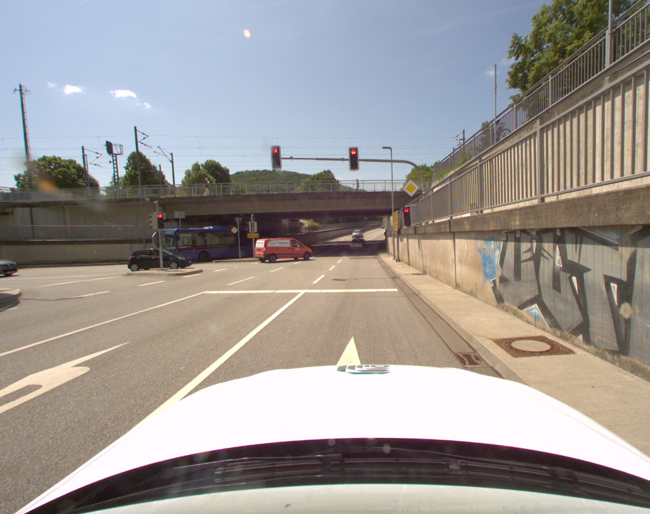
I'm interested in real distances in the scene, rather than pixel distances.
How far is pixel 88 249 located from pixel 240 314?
3088cm

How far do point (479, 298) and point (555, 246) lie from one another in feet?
10.5

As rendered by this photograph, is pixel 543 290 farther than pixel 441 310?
No

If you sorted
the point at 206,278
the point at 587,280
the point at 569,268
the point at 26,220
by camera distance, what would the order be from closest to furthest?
the point at 587,280, the point at 569,268, the point at 206,278, the point at 26,220

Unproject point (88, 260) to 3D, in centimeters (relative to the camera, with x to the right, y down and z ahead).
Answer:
(-2102, 24, 3151)

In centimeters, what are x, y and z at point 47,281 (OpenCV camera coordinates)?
(-1506, 129, 1949)

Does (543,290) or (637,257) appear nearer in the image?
(637,257)

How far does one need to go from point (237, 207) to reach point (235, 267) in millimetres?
14820

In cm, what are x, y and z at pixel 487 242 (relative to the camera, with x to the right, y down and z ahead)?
(344, -29, 640)

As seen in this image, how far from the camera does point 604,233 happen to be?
124 inches

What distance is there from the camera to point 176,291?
11.5 metres

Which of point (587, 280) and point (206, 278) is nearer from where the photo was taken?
point (587, 280)

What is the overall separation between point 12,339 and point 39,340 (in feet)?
1.74

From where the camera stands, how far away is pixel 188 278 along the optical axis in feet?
53.2

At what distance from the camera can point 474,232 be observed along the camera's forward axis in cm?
716

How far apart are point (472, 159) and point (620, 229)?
15.0ft

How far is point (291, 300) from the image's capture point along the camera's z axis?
887cm

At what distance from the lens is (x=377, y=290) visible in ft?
33.4

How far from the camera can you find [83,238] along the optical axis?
1375 inches

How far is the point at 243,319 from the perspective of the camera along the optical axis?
693cm

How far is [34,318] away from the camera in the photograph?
7.87 meters

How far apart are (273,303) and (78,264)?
1202 inches

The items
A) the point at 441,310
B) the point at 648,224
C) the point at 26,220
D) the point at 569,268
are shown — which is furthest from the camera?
the point at 26,220
